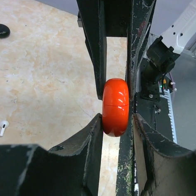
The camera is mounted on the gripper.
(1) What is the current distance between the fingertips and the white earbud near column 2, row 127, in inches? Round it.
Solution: 12in
